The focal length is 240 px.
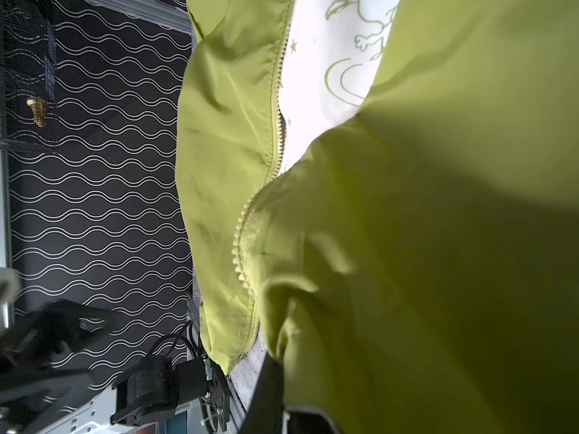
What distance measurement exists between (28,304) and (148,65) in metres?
0.617

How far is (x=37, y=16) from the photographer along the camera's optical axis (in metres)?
0.474

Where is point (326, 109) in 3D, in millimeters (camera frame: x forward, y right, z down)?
(163, 25, -68)

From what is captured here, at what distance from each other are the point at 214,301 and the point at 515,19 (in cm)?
32.0

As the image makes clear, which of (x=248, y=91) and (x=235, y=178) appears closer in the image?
(x=248, y=91)

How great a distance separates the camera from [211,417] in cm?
46.7

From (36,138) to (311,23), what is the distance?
705mm

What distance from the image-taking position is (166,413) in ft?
1.321

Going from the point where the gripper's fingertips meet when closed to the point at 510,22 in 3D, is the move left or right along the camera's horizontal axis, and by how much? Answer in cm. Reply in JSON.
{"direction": "right", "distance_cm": 7.6}

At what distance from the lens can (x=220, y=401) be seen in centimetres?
40.9

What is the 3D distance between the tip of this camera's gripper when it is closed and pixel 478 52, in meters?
0.126

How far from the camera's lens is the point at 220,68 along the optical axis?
9.51 inches

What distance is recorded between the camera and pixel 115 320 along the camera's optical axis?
292mm

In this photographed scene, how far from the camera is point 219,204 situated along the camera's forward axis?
0.908 ft

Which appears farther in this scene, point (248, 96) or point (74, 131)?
point (74, 131)

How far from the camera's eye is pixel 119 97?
1.998 feet

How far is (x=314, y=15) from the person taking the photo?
0.141 metres

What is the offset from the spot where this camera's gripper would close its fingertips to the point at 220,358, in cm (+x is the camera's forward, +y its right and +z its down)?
(21.9, -8.6, 12.1)

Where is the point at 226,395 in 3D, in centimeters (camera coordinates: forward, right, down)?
(39.4, -10.1, 26.7)

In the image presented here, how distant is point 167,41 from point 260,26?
24.27 inches

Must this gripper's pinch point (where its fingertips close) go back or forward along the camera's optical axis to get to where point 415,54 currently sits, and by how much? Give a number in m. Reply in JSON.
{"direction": "forward", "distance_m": 0.018}

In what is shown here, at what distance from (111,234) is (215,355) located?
19.41 inches

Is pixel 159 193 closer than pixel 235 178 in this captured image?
No

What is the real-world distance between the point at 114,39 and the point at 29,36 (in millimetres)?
160

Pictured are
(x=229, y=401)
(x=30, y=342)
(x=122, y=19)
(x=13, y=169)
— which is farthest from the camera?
(x=122, y=19)

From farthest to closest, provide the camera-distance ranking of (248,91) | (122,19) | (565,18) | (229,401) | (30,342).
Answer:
(122,19) → (229,401) → (30,342) → (248,91) → (565,18)

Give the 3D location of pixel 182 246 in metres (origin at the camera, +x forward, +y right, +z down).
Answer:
(0.714, -0.316, 0.081)
